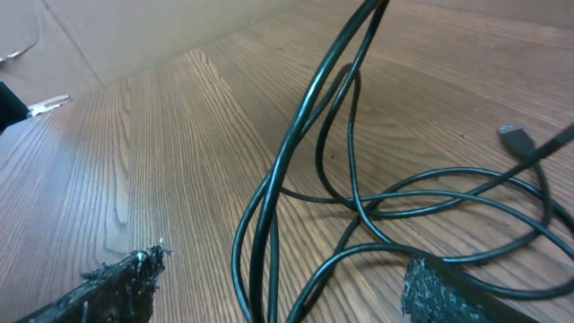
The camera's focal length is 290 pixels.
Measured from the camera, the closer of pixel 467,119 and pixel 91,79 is pixel 467,119.
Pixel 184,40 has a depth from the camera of 65.8 cm.
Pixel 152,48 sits 63.9 cm from the camera.
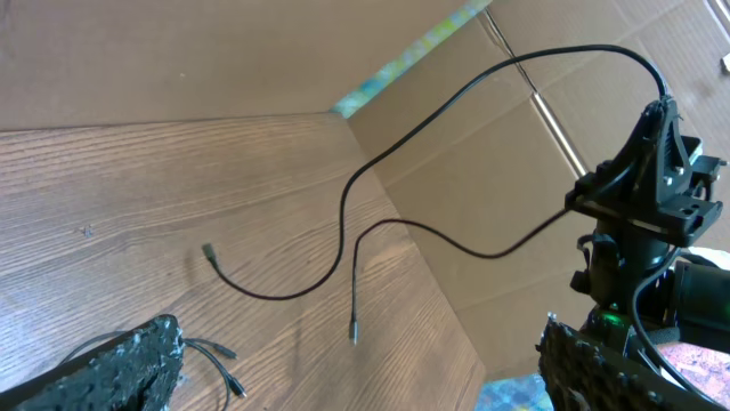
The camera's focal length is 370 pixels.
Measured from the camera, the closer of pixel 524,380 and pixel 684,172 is pixel 684,172.
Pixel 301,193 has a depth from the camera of 75.0 cm.
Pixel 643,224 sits 30.7 cm from the camera.
